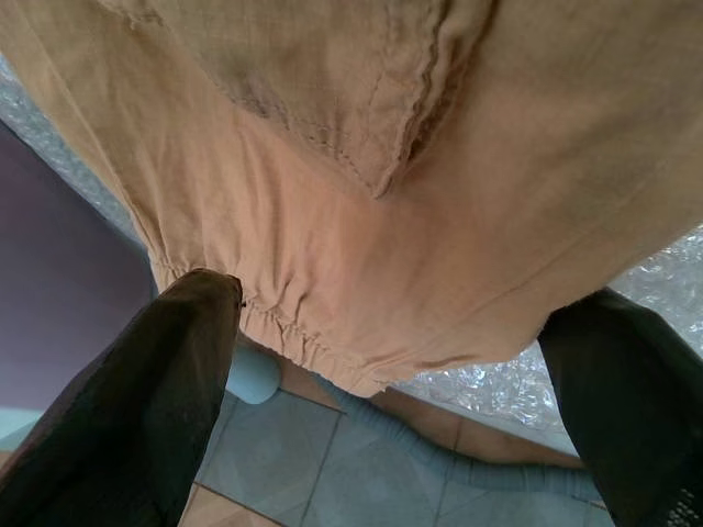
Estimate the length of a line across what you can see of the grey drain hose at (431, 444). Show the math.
Real span ≈ 35.8 cm
Edge pixels: (347, 414), (588, 500)
Apparent span = √((588 - 347)² + (500 - 414)²) = 256 px
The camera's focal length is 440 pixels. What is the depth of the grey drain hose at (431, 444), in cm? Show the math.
Depth = focal length × real span / apparent span = 440 × 35.8 / 256 = 61.5 cm
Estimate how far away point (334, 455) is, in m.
0.713
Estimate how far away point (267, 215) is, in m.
0.143
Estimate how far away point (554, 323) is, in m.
0.080
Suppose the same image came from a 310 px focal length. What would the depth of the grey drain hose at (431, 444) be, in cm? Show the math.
Depth = focal length × real span / apparent span = 310 × 35.8 / 256 = 43.4 cm
